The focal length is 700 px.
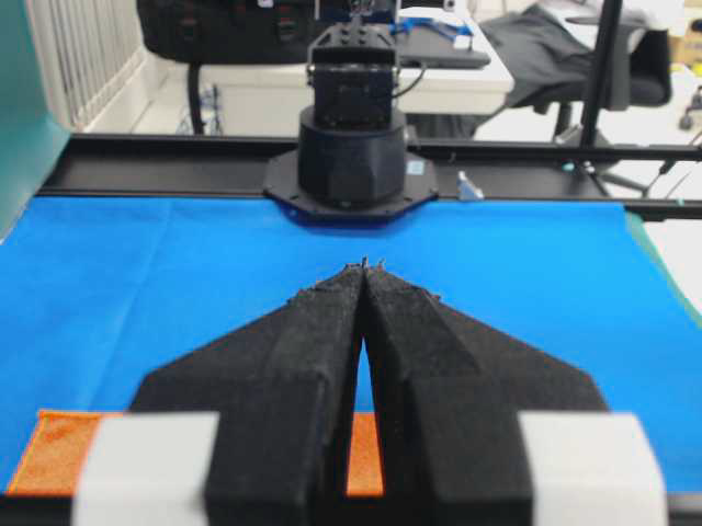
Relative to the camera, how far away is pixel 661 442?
19.76 inches

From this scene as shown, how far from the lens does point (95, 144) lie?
3.100ft

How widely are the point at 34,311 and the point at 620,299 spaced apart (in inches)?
21.34

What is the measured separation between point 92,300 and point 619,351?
471 millimetres

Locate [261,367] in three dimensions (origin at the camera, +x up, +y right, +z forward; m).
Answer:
(-0.013, -0.009, 0.084)

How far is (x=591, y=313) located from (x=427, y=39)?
99.1 cm

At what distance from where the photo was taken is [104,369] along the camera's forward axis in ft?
1.853

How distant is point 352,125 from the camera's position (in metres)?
0.751

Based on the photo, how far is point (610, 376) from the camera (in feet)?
1.849

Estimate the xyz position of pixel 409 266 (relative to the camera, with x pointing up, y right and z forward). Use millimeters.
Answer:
(-8, 72, 701)

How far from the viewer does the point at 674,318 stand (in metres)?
0.630

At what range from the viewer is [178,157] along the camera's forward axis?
93.2cm

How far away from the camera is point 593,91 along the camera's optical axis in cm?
96.2

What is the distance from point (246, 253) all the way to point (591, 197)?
1.380 ft

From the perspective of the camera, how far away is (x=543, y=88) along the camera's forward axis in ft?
5.943

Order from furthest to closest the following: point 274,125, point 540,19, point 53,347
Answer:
point 540,19
point 274,125
point 53,347

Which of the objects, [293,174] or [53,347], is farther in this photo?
[293,174]

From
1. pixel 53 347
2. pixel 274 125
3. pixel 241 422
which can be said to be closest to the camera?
pixel 241 422

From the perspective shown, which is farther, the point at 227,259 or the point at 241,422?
the point at 227,259

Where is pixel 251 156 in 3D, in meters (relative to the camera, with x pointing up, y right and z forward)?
(0.138, -0.116, 0.938)

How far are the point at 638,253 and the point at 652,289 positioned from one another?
0.222 feet

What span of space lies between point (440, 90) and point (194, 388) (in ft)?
4.424

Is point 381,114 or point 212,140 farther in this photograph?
point 212,140
